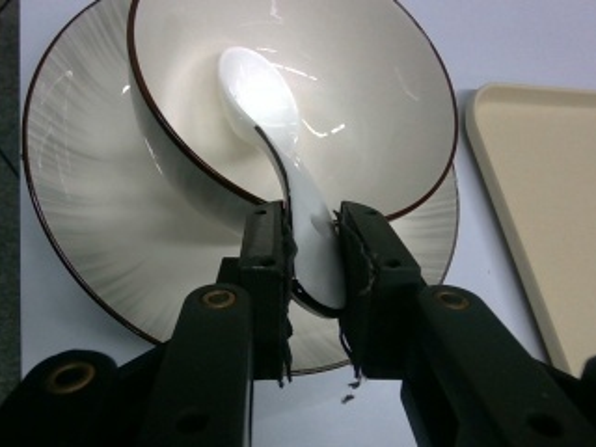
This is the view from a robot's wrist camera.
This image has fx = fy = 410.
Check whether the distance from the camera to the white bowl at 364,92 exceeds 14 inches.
no
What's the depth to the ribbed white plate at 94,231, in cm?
14.0 centimeters
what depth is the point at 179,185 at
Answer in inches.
4.8 inches
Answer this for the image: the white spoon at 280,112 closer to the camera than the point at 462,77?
yes
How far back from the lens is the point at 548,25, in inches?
13.9 inches
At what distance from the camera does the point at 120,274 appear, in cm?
13.7 centimeters
